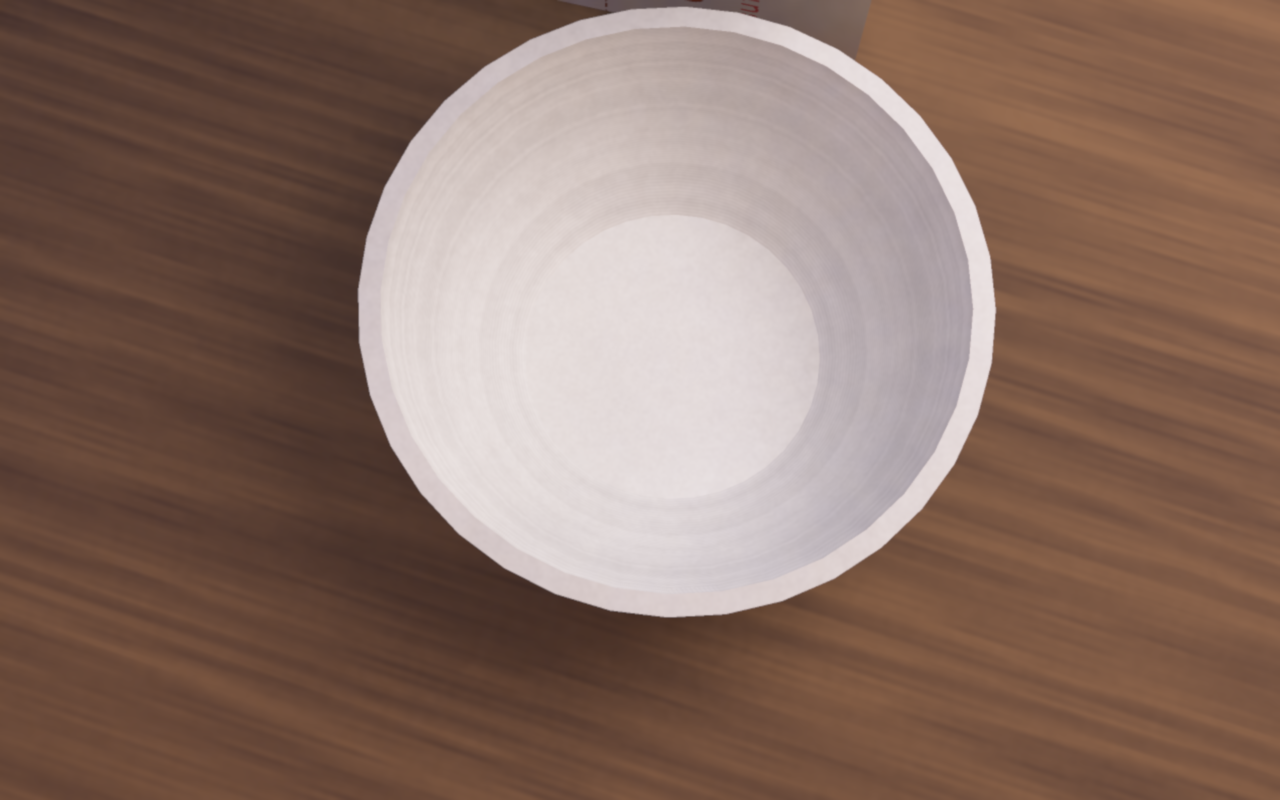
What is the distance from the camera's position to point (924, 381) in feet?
0.880

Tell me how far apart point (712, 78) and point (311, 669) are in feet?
0.339

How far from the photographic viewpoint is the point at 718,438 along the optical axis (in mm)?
282

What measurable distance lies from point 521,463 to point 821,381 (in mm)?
46

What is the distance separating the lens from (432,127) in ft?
0.868

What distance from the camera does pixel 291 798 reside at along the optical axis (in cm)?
27.3

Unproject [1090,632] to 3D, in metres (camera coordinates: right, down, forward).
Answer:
(0.066, 0.034, 0.279)

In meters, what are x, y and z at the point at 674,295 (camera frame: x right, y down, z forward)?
(0.005, -0.016, 0.287)

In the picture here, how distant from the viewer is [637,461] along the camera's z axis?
281mm

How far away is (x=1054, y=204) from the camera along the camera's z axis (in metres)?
0.296

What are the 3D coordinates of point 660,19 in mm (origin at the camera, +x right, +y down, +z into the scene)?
(3, -53, 269)

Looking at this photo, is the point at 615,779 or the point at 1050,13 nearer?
the point at 615,779

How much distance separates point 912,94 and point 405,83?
0.079 meters

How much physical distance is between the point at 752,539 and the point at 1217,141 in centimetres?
10.0

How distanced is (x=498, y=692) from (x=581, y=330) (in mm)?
55

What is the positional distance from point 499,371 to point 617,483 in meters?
0.024

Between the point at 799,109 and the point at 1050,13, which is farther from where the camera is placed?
the point at 1050,13

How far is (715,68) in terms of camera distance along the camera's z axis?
0.903 feet

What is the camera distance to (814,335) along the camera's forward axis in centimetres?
28.6

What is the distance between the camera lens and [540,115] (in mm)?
276
